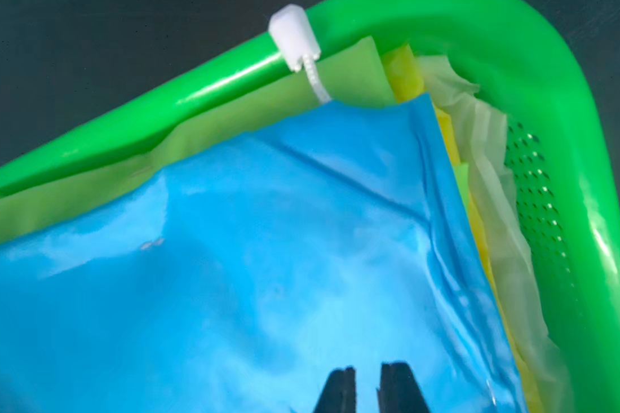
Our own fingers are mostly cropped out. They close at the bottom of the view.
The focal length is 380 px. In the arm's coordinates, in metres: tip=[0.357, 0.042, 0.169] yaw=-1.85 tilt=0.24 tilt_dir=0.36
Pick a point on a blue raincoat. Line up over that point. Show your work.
Blue raincoat: at (202, 328)
Spot straight below the gripper: (389, 321)
Offset right in the image ≈ -0.069 m
Offset up in the image ≈ -0.010 m
Image right, in the arm's axes = (cos(yaw), sin(yaw)) = (cos(-1.85), sin(-1.85)) = (-0.276, -0.961)
Image up, in the arm's axes = (-sin(yaw), cos(yaw)) = (0.961, -0.276)
Move = offset right × image right + offset up × image up = -0.069 × (-0.276, -0.961) + (-0.010) × (0.961, -0.276) = (0.009, 0.069) m
Goal = tip + move = (0.357, 0.042) + (0.009, 0.069) = (0.366, 0.111) m
Length of the move = √(0.009² + 0.069²) = 0.070 m
Lined up before moving (within 0.02 m)? 0.070 ≥ 0.02, so no
